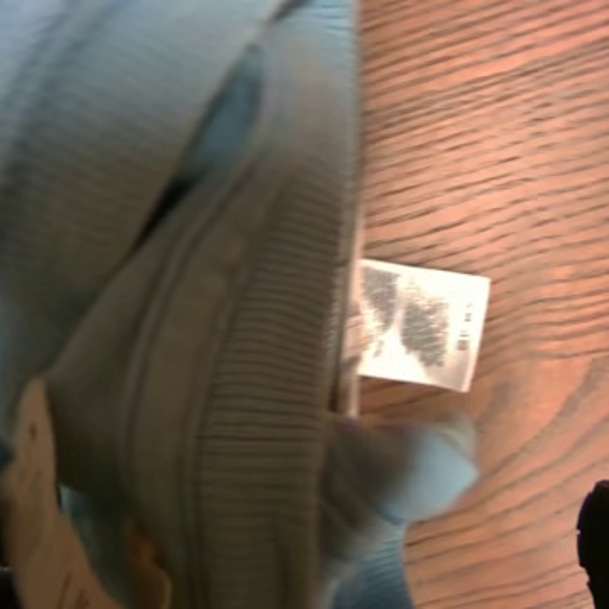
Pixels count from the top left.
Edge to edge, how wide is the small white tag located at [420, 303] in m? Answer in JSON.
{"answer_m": 0.036}

